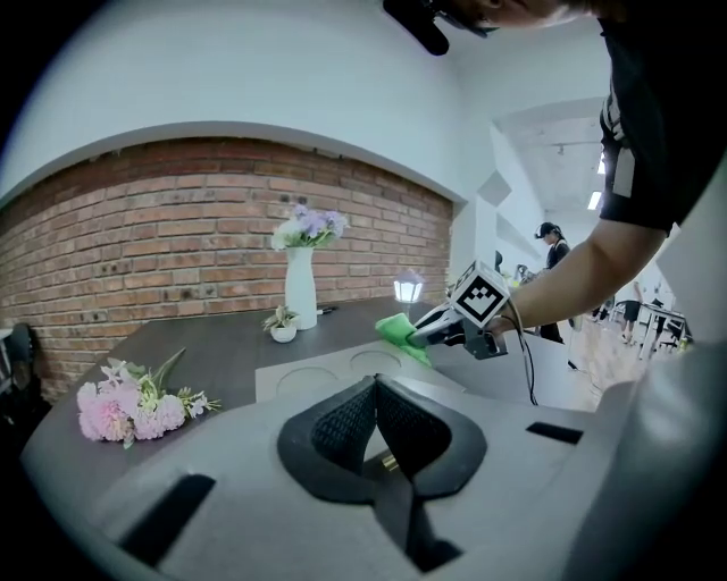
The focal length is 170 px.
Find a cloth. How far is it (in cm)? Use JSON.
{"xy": [398, 327], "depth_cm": 33.1}
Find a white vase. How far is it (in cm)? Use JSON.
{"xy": [299, 277], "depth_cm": 46.2}
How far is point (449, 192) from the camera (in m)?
0.939
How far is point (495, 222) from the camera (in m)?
1.181
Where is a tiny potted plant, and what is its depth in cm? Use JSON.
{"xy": [281, 326], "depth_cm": 38.4}
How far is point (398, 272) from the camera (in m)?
0.966
